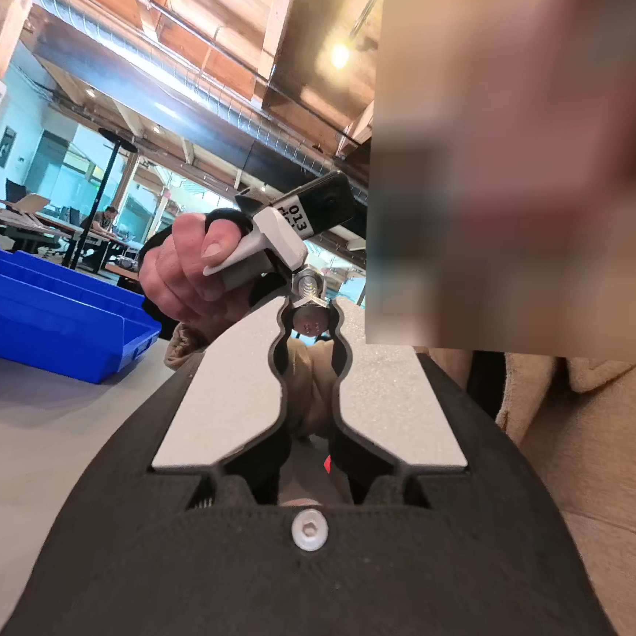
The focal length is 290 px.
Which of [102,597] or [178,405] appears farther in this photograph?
[178,405]

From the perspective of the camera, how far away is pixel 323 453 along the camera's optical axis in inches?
18.66

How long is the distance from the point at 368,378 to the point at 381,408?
0.036 feet

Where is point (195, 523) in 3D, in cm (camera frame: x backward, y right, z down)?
(-4.8, -2.0, 3.5)

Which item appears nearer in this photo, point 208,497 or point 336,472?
point 208,497

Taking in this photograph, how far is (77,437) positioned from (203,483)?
12.74 inches

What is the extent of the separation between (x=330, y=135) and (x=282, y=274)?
4.48 m

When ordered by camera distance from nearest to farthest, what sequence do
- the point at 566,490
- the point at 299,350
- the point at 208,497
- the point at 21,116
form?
the point at 208,497 → the point at 566,490 → the point at 299,350 → the point at 21,116

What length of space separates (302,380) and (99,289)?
0.43 m

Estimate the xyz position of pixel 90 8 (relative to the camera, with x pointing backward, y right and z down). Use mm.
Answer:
(-2880, -2183, -2970)

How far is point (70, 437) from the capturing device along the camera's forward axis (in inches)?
11.09

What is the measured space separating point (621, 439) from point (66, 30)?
549.9 cm

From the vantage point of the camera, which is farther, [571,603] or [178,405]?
[178,405]

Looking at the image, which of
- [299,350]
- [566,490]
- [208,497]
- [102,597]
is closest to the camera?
[102,597]

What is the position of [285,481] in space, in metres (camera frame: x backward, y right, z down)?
(-0.358, -0.039, 0.203)

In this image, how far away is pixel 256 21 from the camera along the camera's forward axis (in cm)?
309.2

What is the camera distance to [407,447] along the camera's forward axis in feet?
0.21

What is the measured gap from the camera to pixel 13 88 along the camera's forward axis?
4.66 m

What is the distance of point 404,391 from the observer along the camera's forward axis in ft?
0.26

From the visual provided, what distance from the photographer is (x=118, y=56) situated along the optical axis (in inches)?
138.60

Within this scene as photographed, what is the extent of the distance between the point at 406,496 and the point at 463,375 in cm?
25.4

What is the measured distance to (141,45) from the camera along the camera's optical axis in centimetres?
305.0

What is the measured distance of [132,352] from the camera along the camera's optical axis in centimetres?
43.4
